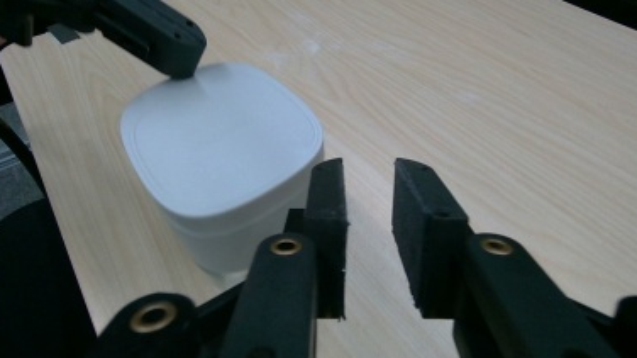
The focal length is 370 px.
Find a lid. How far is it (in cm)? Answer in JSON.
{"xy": [221, 131], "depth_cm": 15.4}
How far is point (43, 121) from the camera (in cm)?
32.3
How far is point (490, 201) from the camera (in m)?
0.272
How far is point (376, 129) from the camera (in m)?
0.318
